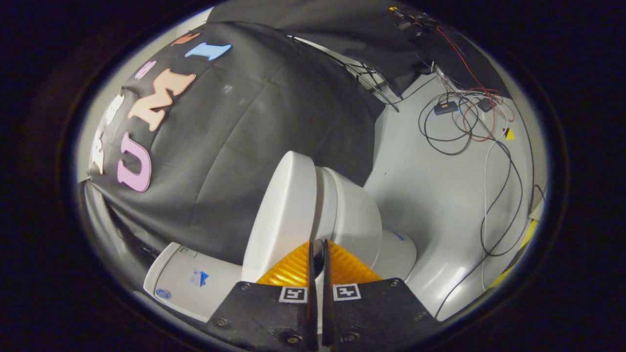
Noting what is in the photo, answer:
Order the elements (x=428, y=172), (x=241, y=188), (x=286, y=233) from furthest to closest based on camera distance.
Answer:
(x=241, y=188)
(x=428, y=172)
(x=286, y=233)

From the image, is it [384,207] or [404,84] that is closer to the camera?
[384,207]

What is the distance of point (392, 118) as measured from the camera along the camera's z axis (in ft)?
2.804

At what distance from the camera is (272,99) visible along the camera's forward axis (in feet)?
1.984

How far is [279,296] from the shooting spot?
0.185 feet

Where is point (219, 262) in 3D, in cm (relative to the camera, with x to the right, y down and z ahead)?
(-31.3, 32.4, 39.2)

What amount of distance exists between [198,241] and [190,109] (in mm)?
752

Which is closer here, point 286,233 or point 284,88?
point 286,233

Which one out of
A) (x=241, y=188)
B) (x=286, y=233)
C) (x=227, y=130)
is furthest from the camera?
(x=241, y=188)

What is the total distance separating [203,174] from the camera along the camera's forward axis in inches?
23.01

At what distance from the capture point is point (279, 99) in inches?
24.10

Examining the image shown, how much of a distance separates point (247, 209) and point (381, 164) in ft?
2.299

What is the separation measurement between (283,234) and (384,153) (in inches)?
31.67

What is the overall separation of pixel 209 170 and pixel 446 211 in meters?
0.902

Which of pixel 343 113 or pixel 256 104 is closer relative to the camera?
pixel 256 104

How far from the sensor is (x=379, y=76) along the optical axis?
85.2 centimetres

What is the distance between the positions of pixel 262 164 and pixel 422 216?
654 millimetres

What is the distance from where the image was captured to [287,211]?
0.457 feet

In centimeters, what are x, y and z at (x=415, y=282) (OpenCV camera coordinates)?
(30.9, 36.3, 29.8)

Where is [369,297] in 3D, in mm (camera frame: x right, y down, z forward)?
(27, 68, 52)

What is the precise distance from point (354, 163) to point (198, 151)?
73.8 centimetres

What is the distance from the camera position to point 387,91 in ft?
3.392

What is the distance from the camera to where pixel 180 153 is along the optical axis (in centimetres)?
53.2
